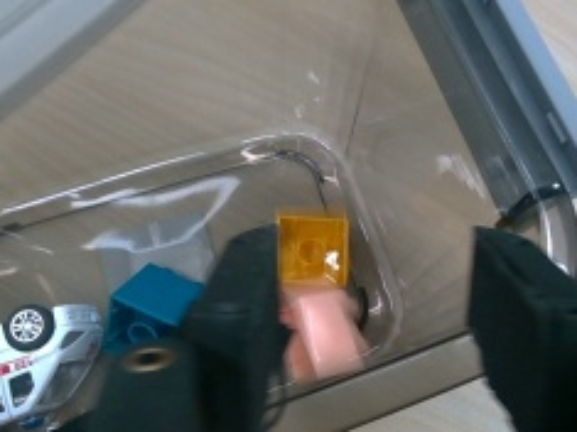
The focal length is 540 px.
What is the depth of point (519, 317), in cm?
7.9
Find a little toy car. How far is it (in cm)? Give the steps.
Location: (1, 374)
Edges: (0, 325), (26, 417)
Apparent span = √((26 − 0)² + (417 − 325)²) = 96 px
Physical span ≈ 3.5 cm
Distance from the camera = focal length × physical span ÷ apparent span = 540 × 3.5 ÷ 96 = 19.7 cm
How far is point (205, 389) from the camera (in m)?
0.08
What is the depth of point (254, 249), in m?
0.10
